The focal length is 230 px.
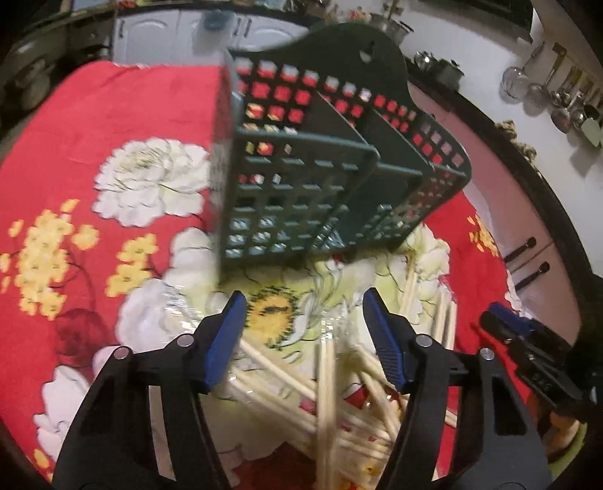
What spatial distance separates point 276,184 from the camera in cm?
9.4

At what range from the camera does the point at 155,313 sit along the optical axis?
0.367 feet

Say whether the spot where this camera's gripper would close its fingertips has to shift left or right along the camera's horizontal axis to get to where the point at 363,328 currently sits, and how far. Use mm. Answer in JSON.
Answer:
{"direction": "right", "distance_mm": 46}

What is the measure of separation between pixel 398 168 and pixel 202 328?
11.9 centimetres

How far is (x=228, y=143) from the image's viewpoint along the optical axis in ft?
0.235

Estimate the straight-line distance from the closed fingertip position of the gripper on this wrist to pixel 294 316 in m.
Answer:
0.019

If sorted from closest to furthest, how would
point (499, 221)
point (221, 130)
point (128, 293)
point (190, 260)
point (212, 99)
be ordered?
point (221, 130), point (128, 293), point (190, 260), point (212, 99), point (499, 221)

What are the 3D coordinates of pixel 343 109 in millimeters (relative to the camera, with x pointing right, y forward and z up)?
(31, 149, 95)

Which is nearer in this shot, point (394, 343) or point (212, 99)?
point (394, 343)

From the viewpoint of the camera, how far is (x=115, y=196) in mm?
138

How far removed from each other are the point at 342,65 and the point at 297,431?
0.223m

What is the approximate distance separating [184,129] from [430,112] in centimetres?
57.9

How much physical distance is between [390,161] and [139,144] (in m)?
0.224

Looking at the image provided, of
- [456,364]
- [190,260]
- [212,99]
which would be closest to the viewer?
[456,364]

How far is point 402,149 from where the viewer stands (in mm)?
130

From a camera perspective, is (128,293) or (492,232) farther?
(492,232)

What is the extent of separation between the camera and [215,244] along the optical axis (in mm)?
132

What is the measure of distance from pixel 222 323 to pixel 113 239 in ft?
0.363

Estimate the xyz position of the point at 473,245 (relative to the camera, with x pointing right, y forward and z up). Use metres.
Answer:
(0.263, 0.283, -0.008)

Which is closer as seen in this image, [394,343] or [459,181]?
[394,343]

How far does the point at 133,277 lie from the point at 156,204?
61 mm

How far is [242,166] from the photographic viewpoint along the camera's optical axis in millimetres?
78

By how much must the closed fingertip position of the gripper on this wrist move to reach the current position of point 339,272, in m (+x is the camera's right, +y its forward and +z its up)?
(0.028, 0.039, 0.011)

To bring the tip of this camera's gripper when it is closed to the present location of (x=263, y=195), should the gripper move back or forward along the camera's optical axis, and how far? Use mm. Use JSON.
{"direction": "back", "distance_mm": 34}

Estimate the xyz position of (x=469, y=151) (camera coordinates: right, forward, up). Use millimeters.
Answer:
(380, 395, 200)

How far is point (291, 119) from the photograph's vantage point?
0.145m

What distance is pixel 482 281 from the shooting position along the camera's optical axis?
250 millimetres
